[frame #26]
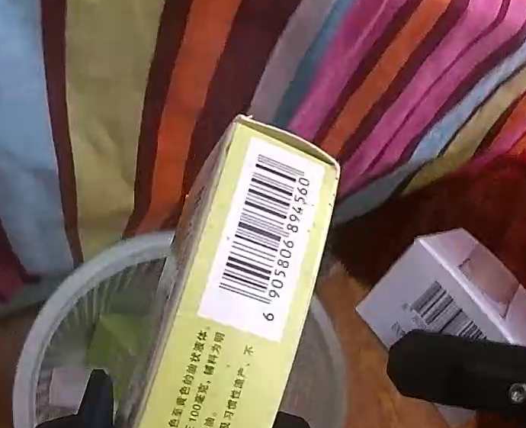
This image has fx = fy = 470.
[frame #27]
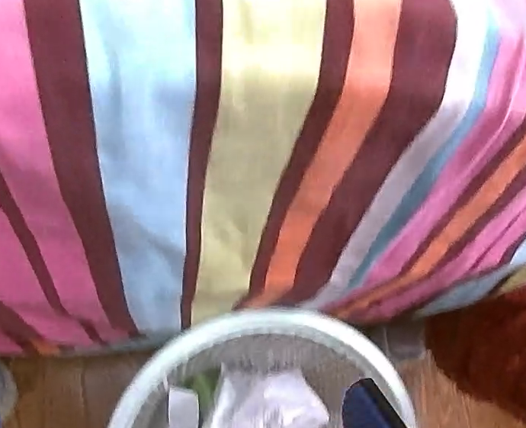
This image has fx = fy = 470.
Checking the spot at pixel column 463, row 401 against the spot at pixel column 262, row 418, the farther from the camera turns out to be the spot at pixel column 463, row 401.
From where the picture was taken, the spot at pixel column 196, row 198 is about 177 mm away.
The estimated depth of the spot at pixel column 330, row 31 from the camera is 128 mm.
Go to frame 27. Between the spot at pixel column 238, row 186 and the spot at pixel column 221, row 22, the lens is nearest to the spot at pixel column 221, row 22.
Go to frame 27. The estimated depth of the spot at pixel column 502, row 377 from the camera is 353 mm.
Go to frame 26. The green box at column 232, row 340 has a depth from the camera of 79 mm.
